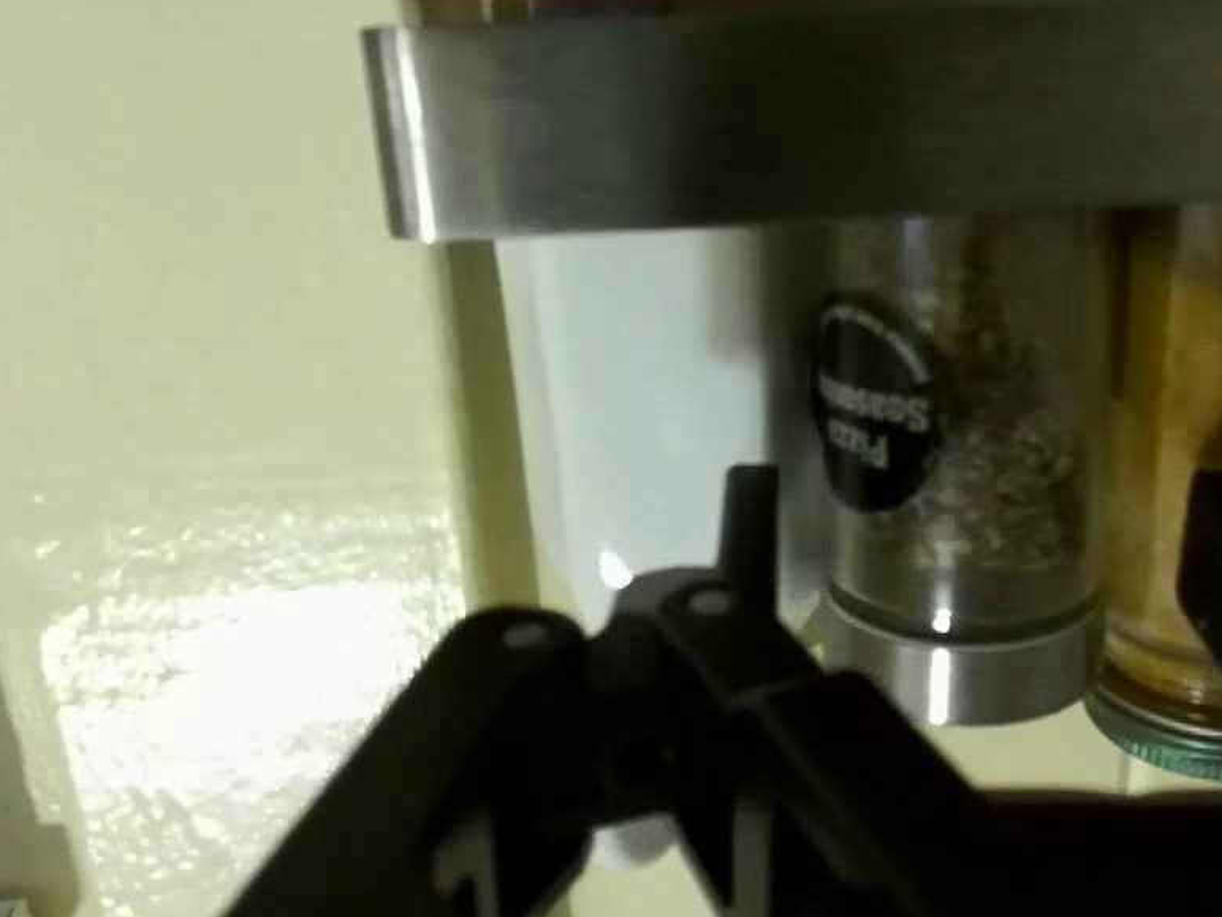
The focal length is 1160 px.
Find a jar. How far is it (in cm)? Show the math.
Position in the image: (964, 311)
Edges: (824, 462), (1094, 473)
Size in pixels = √((1094 − 824)² + (473 − 462)²) = 270 px
Actual size ≈ 4.0 cm
Depth = focal length × actual size ÷ size in pixels = 1160 × 4.0 ÷ 270 = 17.2 cm
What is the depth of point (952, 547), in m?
0.170
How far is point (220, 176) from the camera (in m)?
0.195
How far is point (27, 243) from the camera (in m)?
0.197
